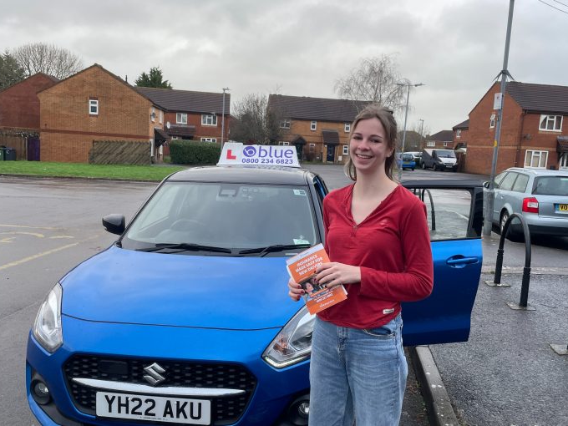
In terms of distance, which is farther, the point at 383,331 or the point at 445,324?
the point at 445,324

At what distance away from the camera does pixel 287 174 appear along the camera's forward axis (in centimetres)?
445

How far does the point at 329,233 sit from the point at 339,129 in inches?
2490

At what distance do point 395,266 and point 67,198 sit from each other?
1561cm

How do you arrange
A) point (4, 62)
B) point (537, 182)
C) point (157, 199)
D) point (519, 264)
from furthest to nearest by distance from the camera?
point (4, 62)
point (537, 182)
point (519, 264)
point (157, 199)

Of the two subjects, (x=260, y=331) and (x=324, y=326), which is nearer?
(x=324, y=326)

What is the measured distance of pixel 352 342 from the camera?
1.97 metres

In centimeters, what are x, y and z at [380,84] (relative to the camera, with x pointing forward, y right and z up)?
(5267, 1060, 1408)

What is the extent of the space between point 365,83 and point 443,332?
52.5 meters

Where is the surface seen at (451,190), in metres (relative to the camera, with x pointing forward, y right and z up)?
(3.63, 1.27, 0.17)

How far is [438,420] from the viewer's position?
312cm

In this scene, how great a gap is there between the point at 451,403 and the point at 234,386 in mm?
1766

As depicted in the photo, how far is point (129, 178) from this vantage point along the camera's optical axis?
2447 centimetres

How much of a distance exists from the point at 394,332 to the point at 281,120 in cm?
5806

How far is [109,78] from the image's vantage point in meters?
38.7

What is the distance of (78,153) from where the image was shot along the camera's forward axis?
39755 millimetres

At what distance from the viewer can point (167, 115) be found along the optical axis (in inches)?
2404

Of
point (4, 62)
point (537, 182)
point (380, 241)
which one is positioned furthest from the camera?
point (4, 62)

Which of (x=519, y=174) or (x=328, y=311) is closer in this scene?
(x=328, y=311)

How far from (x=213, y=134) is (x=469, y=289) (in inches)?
2349

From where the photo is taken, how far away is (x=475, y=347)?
4410 mm

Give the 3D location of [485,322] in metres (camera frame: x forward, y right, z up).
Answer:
(5.08, 2.15, -1.16)

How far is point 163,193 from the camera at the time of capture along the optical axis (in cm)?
432
